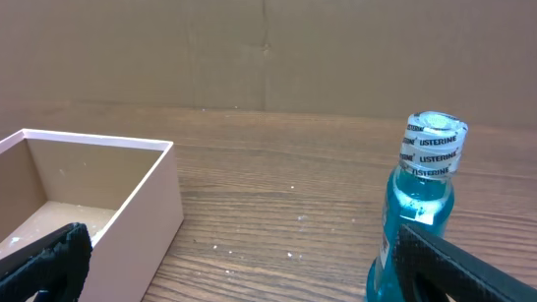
Right now, the teal Listerine mouthwash bottle at (420, 190) is 0.141 meters from the gripper tips.
